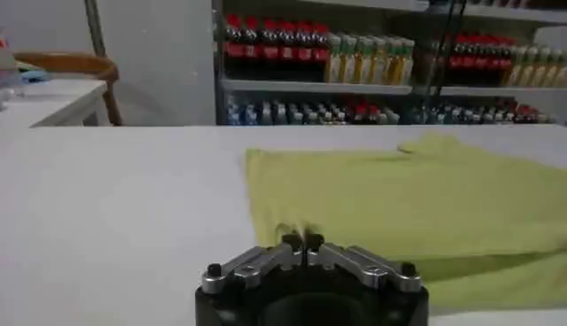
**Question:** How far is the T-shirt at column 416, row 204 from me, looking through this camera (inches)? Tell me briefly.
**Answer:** In camera coordinates, the T-shirt at column 416, row 204 has a depth of 14.6 in.

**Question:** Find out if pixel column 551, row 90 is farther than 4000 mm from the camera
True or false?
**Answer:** false

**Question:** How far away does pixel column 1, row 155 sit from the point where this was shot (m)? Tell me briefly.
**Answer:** Pixel column 1, row 155 appears at a camera distance of 0.415 m.

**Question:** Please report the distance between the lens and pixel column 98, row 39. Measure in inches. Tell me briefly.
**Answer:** In camera coordinates, pixel column 98, row 39 has a depth of 61.2 in.

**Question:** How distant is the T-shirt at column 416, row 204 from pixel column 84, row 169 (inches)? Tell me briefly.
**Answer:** The distance from pixel column 84, row 169 to the T-shirt at column 416, row 204 is 17.5 in.

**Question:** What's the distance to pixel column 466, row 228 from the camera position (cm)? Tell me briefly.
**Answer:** In this image, the depth of pixel column 466, row 228 is roughly 33.1 cm.

